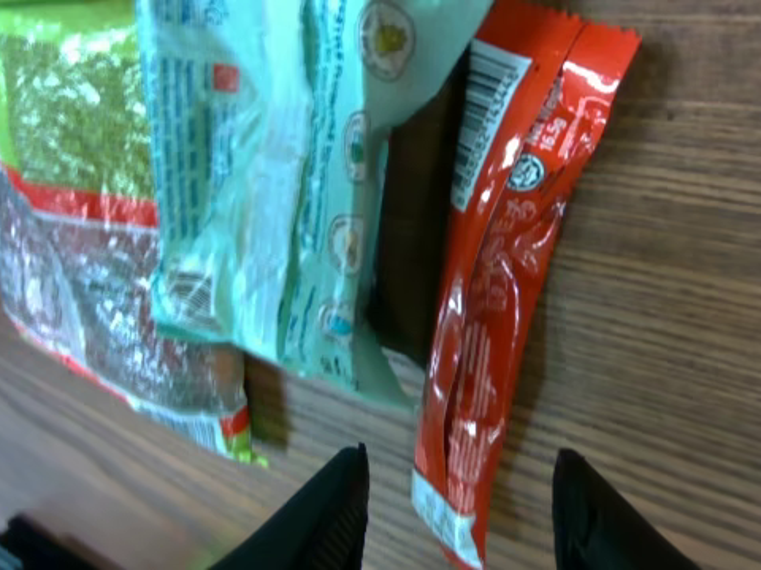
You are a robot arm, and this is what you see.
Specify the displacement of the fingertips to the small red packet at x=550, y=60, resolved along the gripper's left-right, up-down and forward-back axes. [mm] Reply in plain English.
Head 17 millimeters right, 69 millimeters up and 32 millimeters forward.

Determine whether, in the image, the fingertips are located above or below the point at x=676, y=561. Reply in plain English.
In the image, the fingertips are above the point at x=676, y=561.

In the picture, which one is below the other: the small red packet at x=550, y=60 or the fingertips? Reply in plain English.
The fingertips appear below the small red packet at x=550, y=60 in the picture.

